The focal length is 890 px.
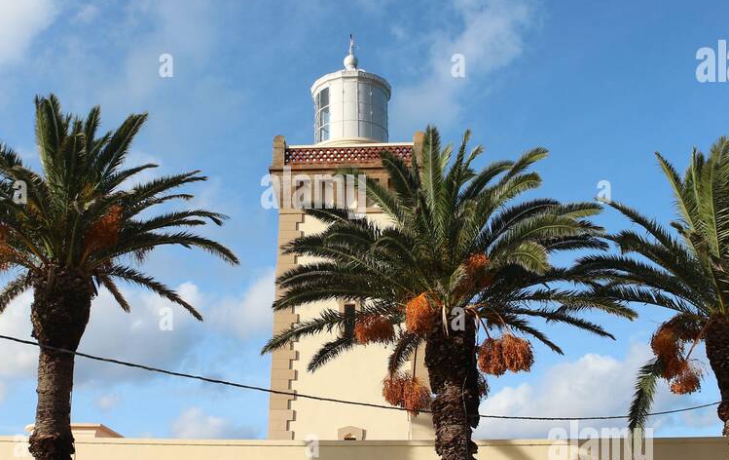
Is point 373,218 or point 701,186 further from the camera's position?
point 373,218

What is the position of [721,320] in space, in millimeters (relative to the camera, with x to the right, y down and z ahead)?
(7012, 1775, 18011)

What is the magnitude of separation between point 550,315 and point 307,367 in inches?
292

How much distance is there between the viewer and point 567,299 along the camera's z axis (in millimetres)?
18316

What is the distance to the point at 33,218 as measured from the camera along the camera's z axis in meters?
17.0

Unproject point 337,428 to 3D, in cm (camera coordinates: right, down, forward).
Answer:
(-71, 506, 2279)

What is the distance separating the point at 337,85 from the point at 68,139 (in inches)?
544

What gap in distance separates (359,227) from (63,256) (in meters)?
5.91

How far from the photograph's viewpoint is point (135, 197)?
59.7ft

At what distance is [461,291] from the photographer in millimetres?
17501

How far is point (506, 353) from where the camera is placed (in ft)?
54.4

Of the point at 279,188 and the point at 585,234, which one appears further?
the point at 279,188

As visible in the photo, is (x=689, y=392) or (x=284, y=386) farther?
(x=284, y=386)

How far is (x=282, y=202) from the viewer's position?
26.4 metres

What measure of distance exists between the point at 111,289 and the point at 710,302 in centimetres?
1227

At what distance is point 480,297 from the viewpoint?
18.2 meters

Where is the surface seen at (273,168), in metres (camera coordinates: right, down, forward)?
(-2.79, -1.88, 27.08)

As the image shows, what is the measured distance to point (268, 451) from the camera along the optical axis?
1950 centimetres

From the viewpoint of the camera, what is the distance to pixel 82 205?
1743 cm

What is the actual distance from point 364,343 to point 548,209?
4.62 meters

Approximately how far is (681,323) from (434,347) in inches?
201
